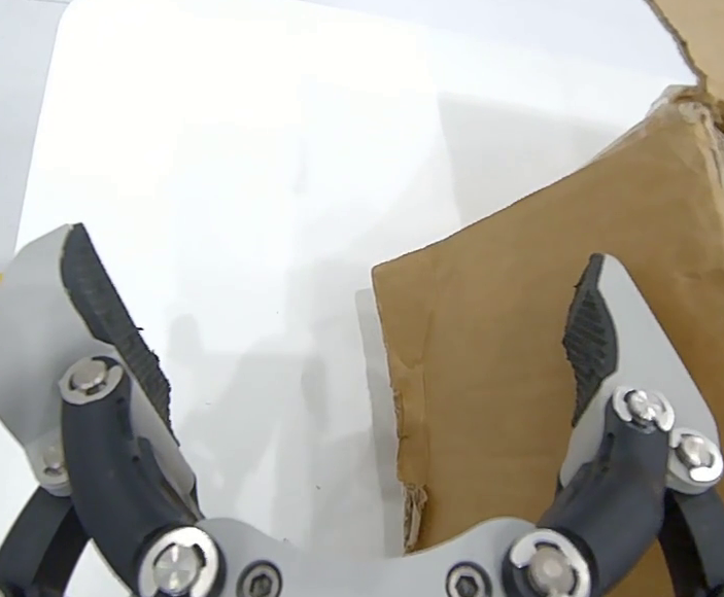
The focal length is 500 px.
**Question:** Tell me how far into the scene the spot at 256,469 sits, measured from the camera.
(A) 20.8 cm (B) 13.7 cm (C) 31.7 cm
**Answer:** A

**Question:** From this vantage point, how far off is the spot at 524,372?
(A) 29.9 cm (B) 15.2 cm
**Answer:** B

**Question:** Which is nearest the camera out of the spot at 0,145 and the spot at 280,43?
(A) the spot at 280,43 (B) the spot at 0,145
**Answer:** A

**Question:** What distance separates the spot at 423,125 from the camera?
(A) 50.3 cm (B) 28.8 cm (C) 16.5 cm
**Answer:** B

